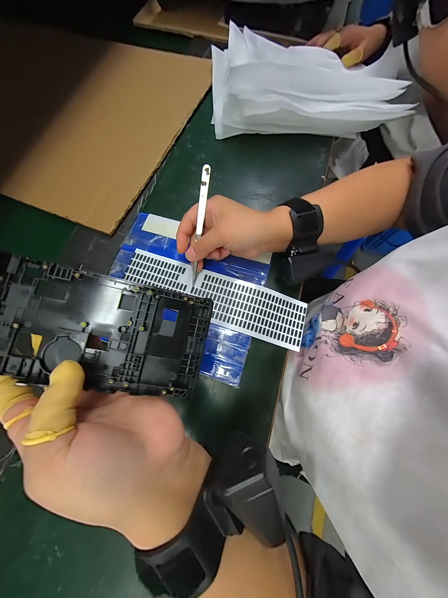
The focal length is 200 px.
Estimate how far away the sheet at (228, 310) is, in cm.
26.1
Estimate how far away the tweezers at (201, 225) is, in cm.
23.8
